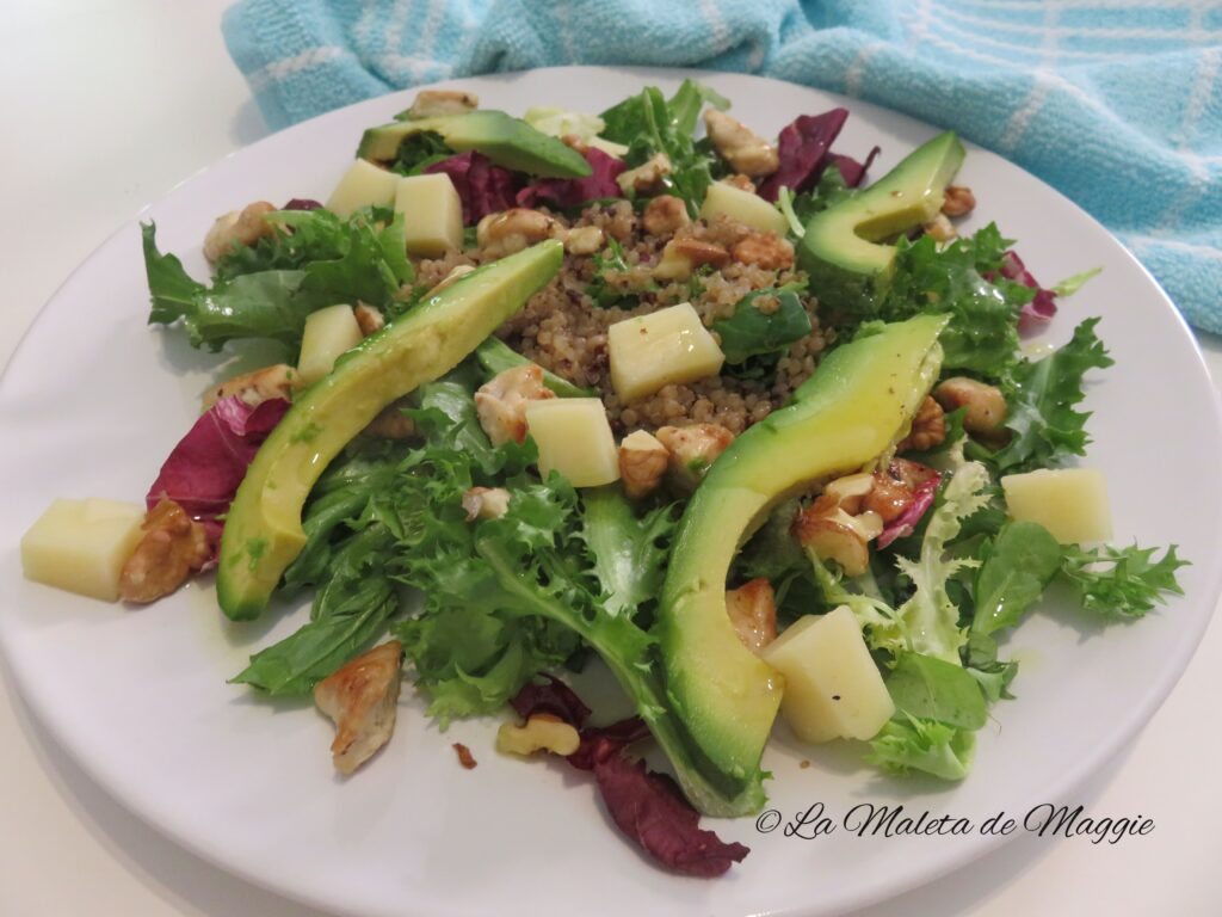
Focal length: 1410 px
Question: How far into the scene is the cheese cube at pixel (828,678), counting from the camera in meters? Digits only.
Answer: 0.217

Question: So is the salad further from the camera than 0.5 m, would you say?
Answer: no

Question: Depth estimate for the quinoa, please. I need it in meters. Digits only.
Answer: 0.280

